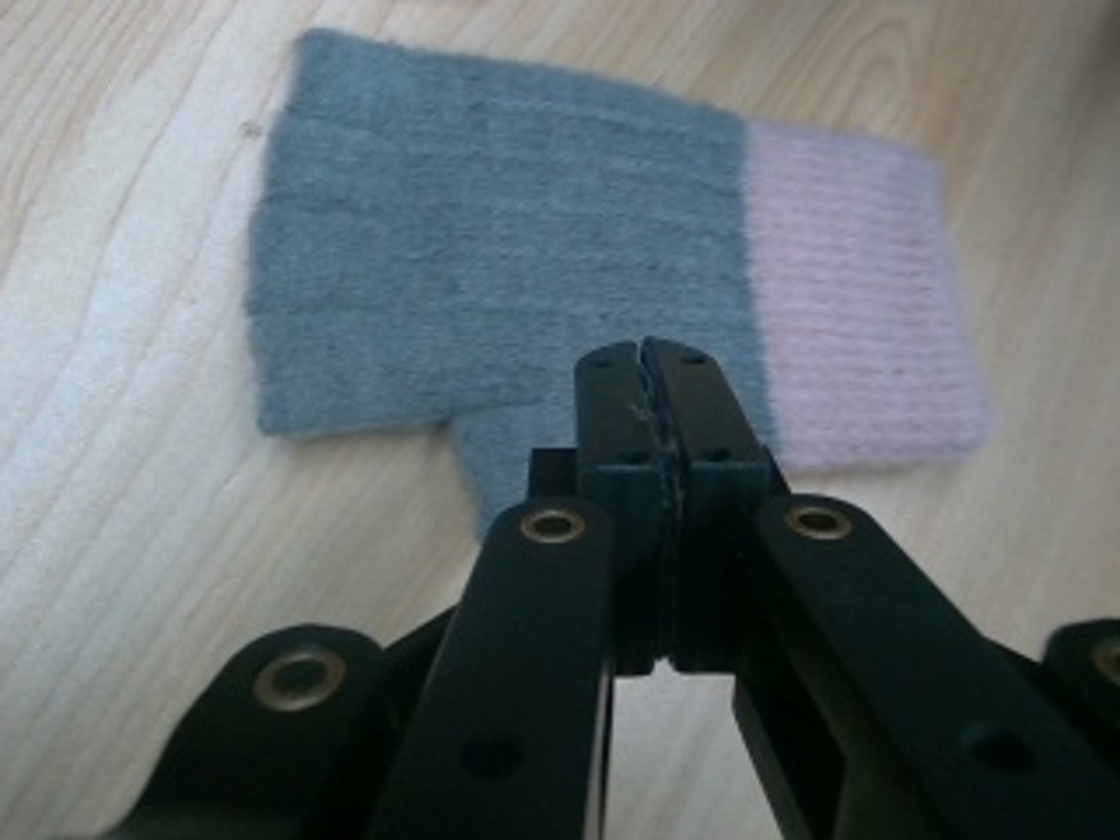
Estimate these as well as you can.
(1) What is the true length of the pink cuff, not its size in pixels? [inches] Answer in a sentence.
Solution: The physical length of the pink cuff comes to roughly 3 in.
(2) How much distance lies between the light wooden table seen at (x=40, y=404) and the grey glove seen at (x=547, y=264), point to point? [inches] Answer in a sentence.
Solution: The vector from the light wooden table to the grey glove has a length of 4 in.
